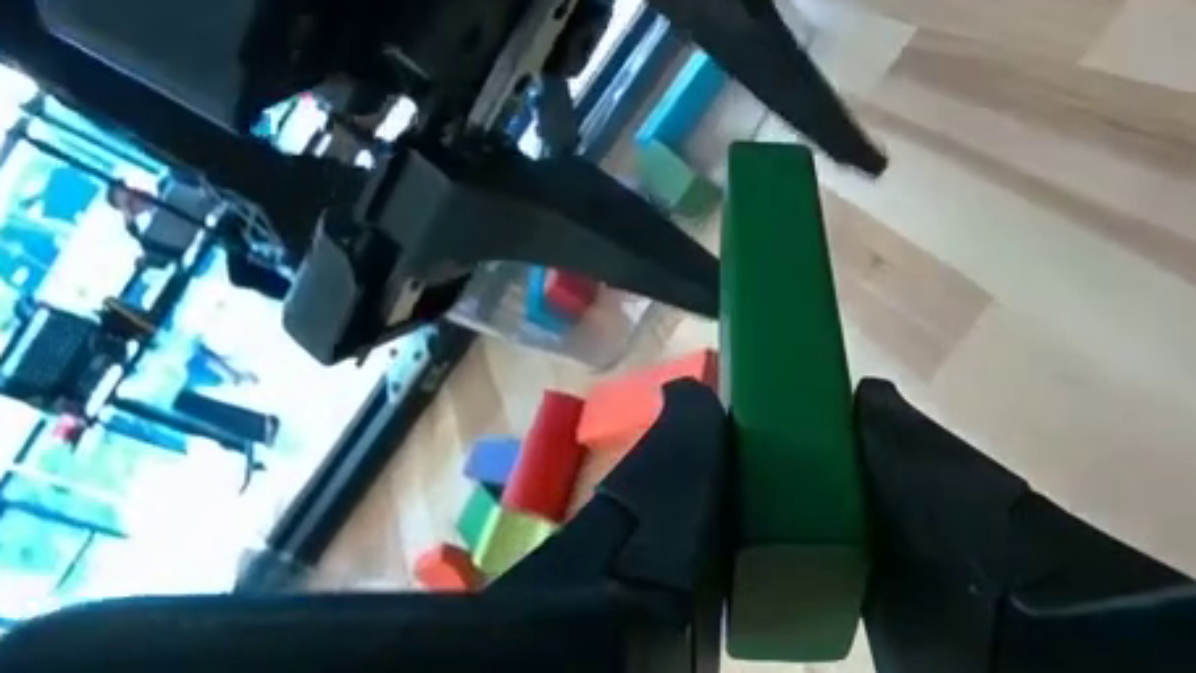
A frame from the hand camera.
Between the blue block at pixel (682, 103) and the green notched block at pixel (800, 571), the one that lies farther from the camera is the blue block.
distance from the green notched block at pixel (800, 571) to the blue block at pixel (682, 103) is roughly 450 mm
